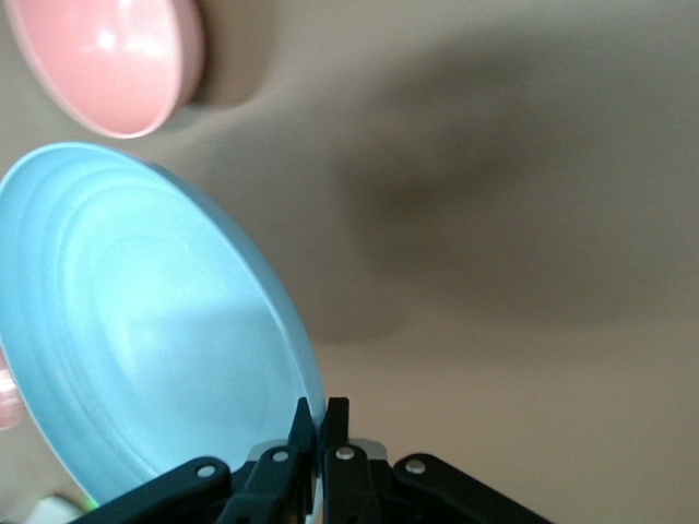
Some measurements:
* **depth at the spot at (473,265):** 0.31m
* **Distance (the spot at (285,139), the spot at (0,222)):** 0.18m
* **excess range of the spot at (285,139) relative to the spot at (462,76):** 0.06m
